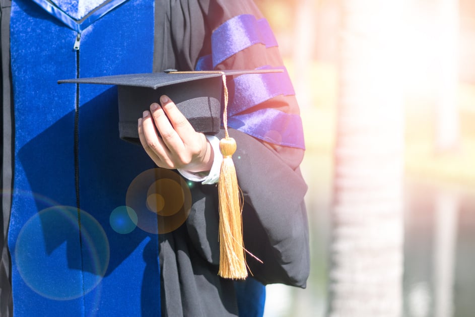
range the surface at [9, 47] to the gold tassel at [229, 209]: 16.5 in
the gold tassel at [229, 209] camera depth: 36.9 in
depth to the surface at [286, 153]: 41.4 in
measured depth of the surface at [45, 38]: 39.5 in
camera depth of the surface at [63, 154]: 39.7 in
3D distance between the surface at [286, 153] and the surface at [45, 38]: 16.0 in
